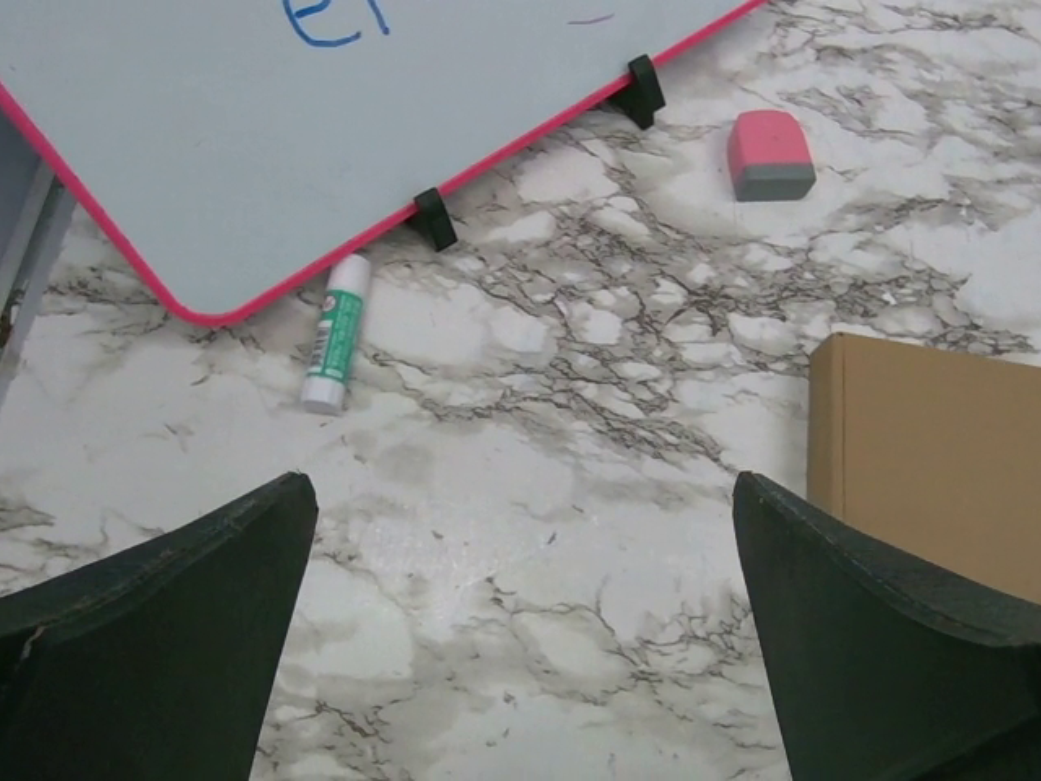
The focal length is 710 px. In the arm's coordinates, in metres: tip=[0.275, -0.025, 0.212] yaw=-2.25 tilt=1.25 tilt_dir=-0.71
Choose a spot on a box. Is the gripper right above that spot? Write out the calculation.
Box: at (1022, 471)
Where the gripper would land: (500, 593)
Gap right in the picture ~ 0.255 m
Gap up in the picture ~ 0.055 m
Picture right, in the arm's axes = (cos(yaw), sin(yaw)) = (cos(-2.25), sin(-2.25)) = (-0.628, -0.778)
Picture up, in the arm's axes = (-sin(yaw), cos(yaw)) = (0.778, -0.628)
Move = gap right * picture right + gap up * picture up = 0.255 * (-0.628, -0.778) + 0.055 * (0.778, -0.628) = (-0.117, -0.233) m
New position = tip + move = (0.275, -0.025) + (-0.117, -0.233) = (0.158, -0.258) m
Distance to move = sqrt((-0.117)**2 + (-0.233)**2) = 0.261 m
Lined up (within 0.02 m)? 0.261 >= 0.02, so no
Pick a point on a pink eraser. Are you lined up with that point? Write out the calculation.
Pink eraser: at (766, 145)
Where the gripper would land: (500, 593)
Gap right in the picture ~ 0.148 m
Gap up in the picture ~ 0.250 m
Picture right, in the arm's axes = (cos(yaw), sin(yaw)) = (cos(-2.25), sin(-2.25)) = (-0.628, -0.778)
Picture up, in the arm's axes = (-sin(yaw), cos(yaw)) = (0.778, -0.628)
Move = gap right * picture right + gap up * picture up = 0.148 * (-0.628, -0.778) + 0.250 * (0.778, -0.628) = (0.102, -0.272) m
New position = tip + move = (0.275, -0.025) + (0.102, -0.272) = (0.377, -0.297) m
Distance to move = sqrt(0.102**2 + (-0.272)**2) = 0.290 m
Lined up (within 0.02 m)? 0.290 >= 0.02, so no
